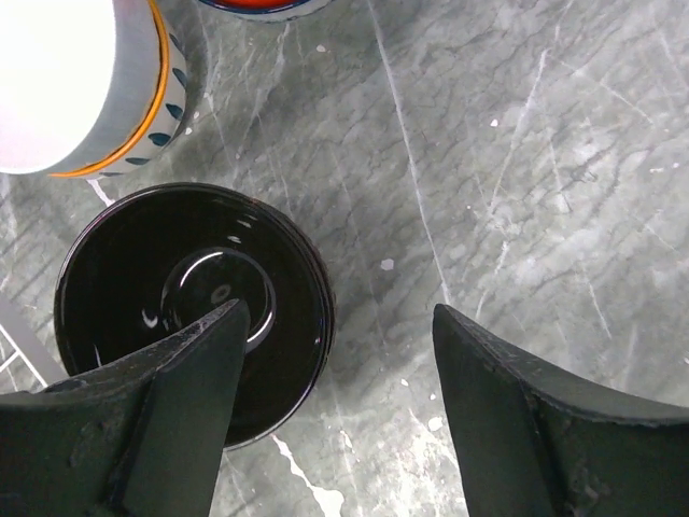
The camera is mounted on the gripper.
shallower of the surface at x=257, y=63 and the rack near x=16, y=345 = rack near x=16, y=345
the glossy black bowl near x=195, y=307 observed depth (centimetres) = 23.0
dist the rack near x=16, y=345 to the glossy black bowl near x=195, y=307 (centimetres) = 8.8
